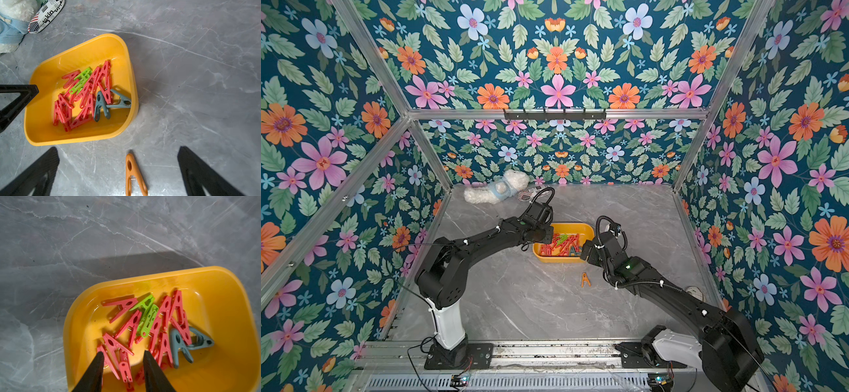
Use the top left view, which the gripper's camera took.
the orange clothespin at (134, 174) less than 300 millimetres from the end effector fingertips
yes

